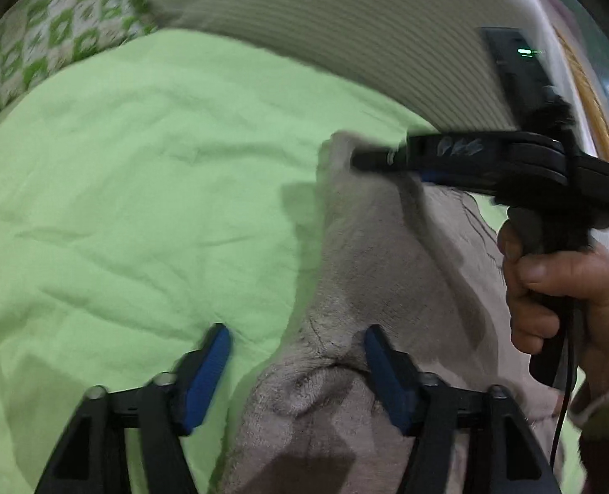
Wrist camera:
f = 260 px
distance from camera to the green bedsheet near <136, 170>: 14 centimetres
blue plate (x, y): blue plate not visible
